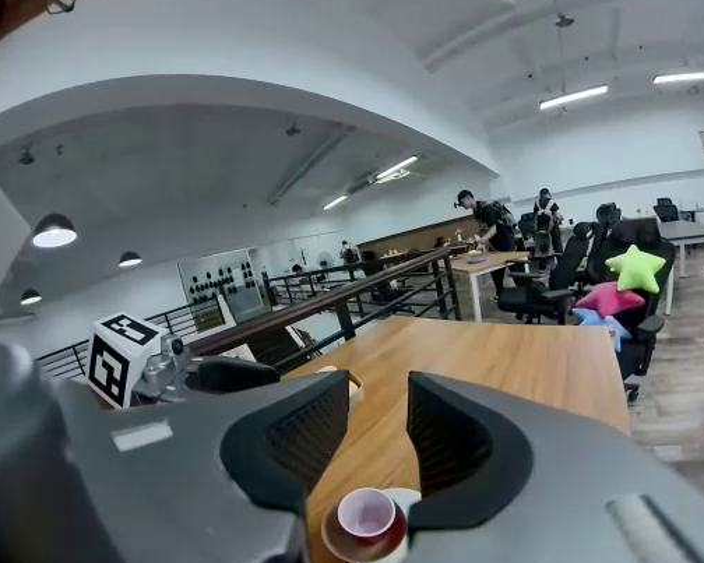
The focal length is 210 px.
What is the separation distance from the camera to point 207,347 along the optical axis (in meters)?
0.744

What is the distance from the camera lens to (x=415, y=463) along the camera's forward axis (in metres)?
0.331

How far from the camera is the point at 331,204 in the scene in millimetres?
6499

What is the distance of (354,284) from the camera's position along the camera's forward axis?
123.0 centimetres

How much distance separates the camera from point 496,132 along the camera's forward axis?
378.8 cm

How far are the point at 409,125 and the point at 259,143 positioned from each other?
3205 mm

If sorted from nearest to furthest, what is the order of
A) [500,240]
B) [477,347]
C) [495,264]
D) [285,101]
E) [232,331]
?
[477,347], [232,331], [285,101], [495,264], [500,240]

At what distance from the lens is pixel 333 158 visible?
15.568 feet

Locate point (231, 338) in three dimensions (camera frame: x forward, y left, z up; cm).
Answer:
(80.6, 49.7, -23.5)

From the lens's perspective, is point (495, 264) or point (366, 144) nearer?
point (495, 264)

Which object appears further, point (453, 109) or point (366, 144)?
point (366, 144)

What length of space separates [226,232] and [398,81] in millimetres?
6035

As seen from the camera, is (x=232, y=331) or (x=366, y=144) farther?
(x=366, y=144)

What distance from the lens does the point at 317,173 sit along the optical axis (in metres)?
5.433

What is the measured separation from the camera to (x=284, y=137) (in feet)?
11.506

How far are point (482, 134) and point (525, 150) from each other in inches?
52.05

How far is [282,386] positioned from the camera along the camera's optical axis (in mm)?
95

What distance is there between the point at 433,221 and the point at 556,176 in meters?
3.505

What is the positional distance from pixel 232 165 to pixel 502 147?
20.681ft

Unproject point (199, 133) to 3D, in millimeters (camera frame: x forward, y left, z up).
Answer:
(2630, 2547, 2350)

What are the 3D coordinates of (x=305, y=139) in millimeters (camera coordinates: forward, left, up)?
(3723, 989, 2828)

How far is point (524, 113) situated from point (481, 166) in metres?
2.140

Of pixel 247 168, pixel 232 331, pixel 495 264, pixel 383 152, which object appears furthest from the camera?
pixel 383 152
